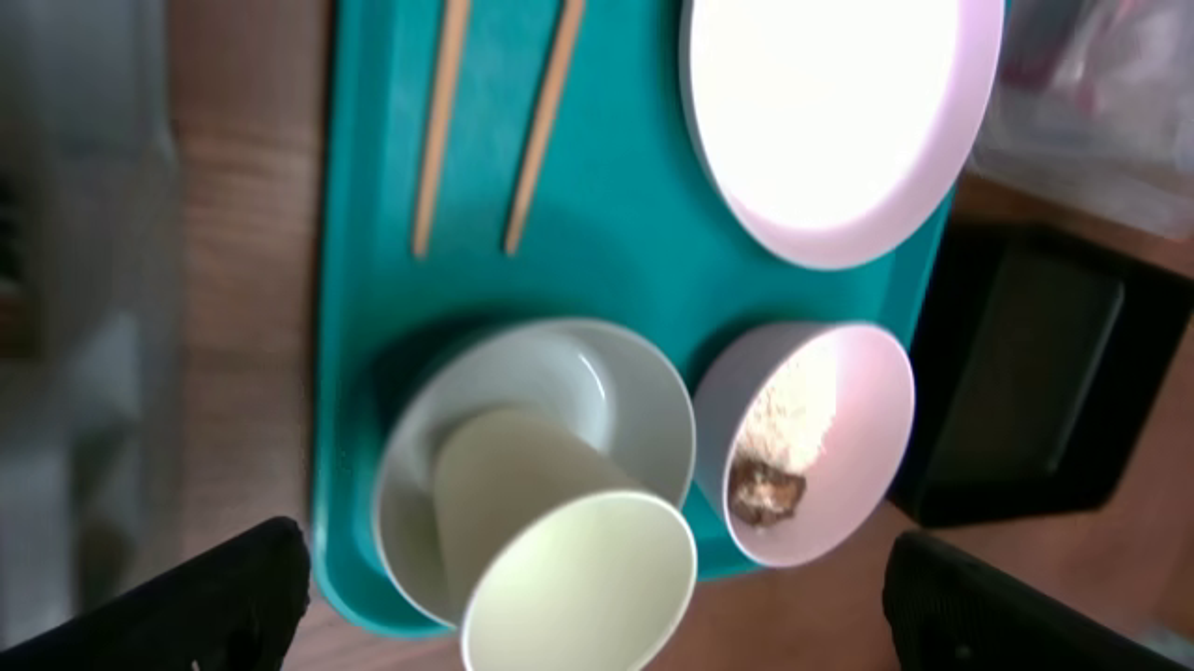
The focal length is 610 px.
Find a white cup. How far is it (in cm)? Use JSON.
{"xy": [566, 543], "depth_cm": 16.8}
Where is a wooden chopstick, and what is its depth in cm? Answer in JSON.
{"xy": [532, 159], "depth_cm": 21.9}
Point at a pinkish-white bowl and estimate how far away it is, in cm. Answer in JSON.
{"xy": [864, 444], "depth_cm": 32.1}
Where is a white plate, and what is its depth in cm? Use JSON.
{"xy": [840, 86], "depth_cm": 27.5}
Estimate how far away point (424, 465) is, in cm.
23.1
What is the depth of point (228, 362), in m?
0.198
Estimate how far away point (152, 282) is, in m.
0.155
